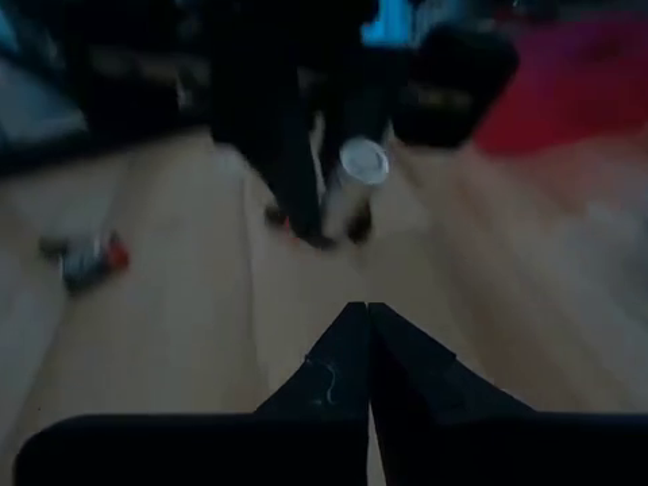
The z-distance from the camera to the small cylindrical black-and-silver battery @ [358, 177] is 14 centimetres.
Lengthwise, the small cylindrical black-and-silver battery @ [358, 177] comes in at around 4 centimetres.
